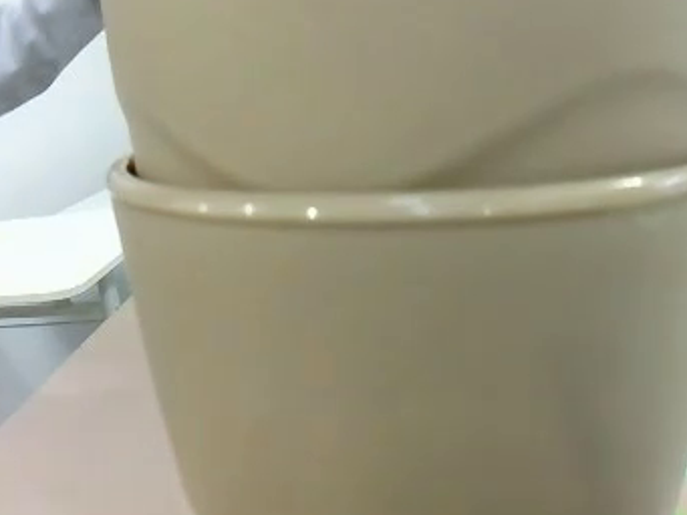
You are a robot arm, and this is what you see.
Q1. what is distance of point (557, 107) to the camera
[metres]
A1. 0.061 metres

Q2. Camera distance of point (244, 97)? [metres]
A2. 0.064 metres

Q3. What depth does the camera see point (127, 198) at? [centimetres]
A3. 7.4 centimetres

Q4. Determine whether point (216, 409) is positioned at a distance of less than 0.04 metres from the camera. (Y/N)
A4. N

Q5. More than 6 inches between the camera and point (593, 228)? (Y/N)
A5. N

